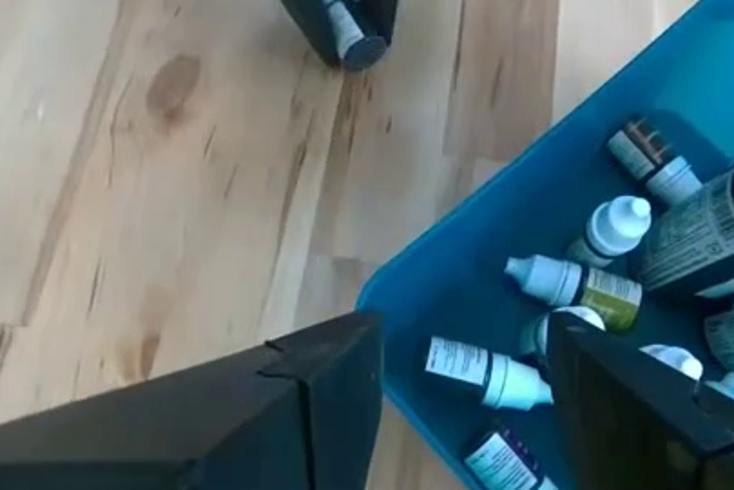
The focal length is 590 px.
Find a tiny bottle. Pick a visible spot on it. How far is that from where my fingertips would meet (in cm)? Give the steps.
Where the fingertips would meet: pixel (475, 333), depth ~ 10.9 cm
Tiny bottle: pixel (620, 216), depth ~ 18.8 cm
Forward = object depth - fingertip depth = 18.8 - 10.9 = 7.9 cm
Right of the fingertips ~ 5.4 cm
Down from the fingertips ~ -2.4 cm
Total distance = sqrt(forward**2 + right**2 + down**2) = sqrt(7.9**2 + 5.4**2 + (-2.4)**2) = 9.9 cm
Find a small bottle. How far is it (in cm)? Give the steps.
Location: (557, 280)
Edges: (506, 266), (636, 310)
Span in pixels = sqrt((636 - 506)**2 + (310 - 266)**2) = 137 px
Real span ~ 4.6 cm
Distance = focal length * real span / span in pixels = 590 * 4.6 / 137 = 19.8 cm
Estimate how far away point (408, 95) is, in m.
0.242
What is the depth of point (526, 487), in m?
0.184
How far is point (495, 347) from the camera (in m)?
0.211
